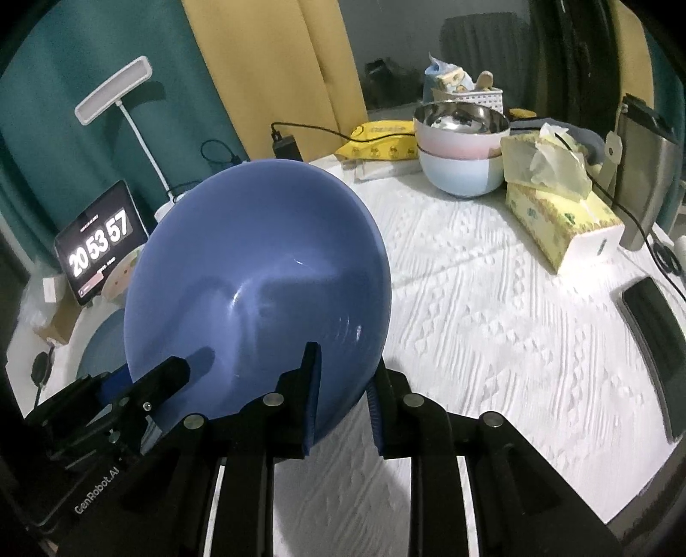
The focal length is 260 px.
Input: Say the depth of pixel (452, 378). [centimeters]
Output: 16.3
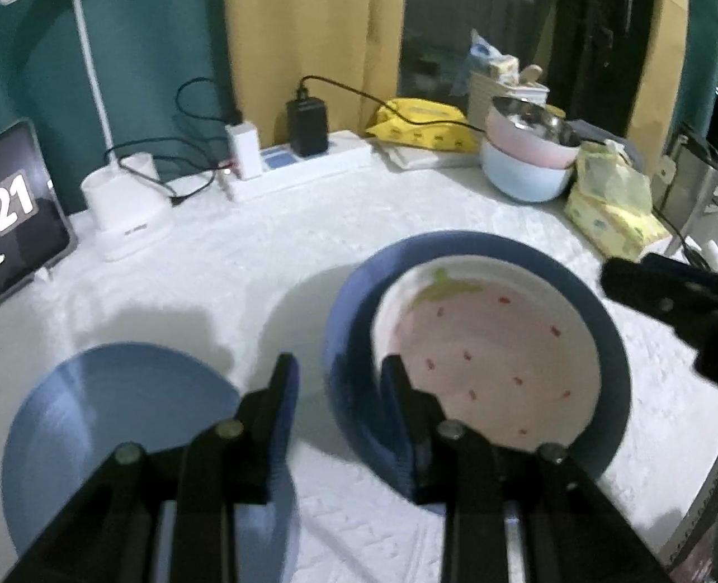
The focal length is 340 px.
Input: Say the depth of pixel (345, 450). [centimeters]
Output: 19.4
